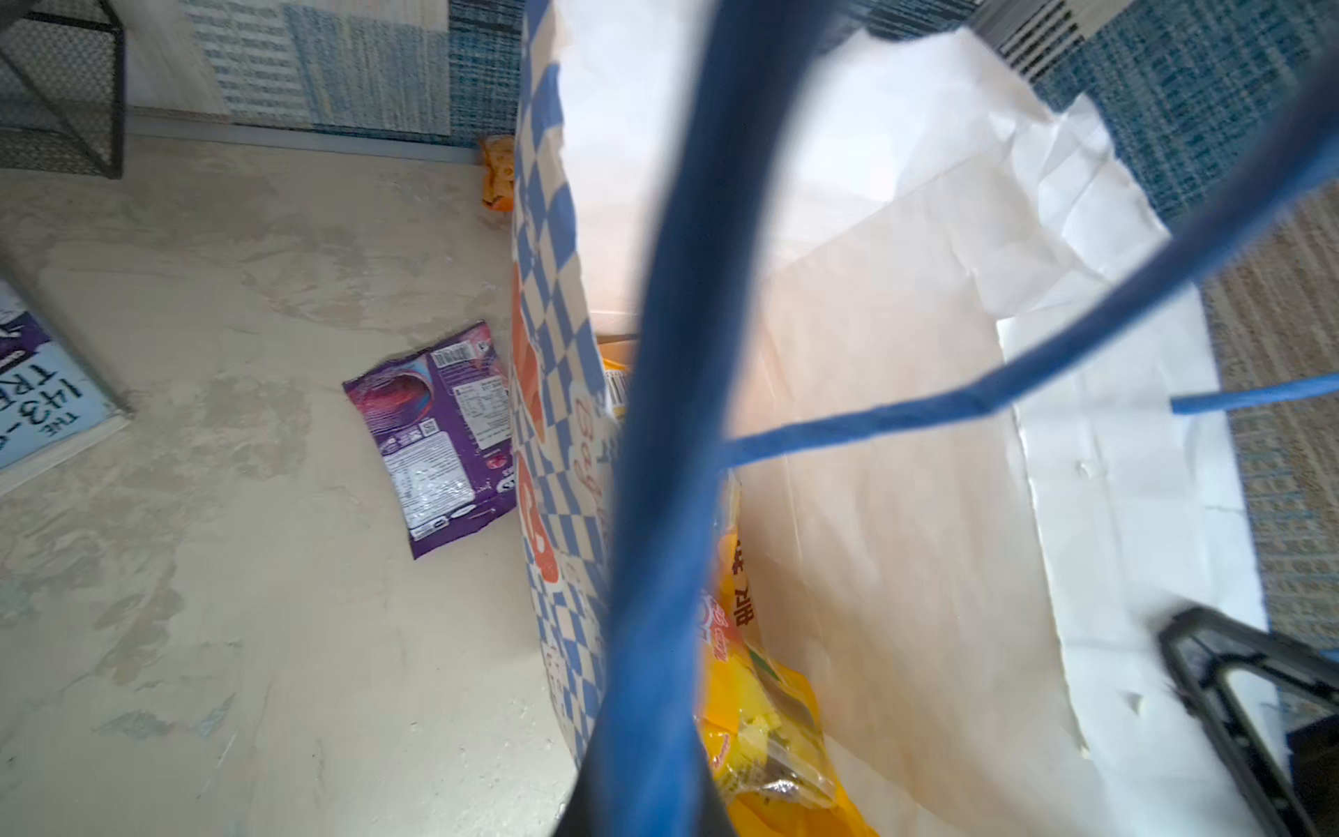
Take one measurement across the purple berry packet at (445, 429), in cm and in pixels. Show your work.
True span: about 15.8 cm
Opposite edges: (414, 353), (485, 525)
Span in the image = sqrt((485 - 414)^2 + (525 - 353)^2) = 186 px
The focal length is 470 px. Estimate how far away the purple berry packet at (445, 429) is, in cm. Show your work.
Distance from the camera = focal length * true span / span in the image = 470 * 15.8 / 186 = 39.9 cm
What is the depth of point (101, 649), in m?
0.321
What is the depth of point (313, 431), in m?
0.400
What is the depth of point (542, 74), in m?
0.095
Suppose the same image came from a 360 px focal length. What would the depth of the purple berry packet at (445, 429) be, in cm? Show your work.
Distance from the camera = focal length * true span / span in the image = 360 * 15.8 / 186 = 30.6 cm
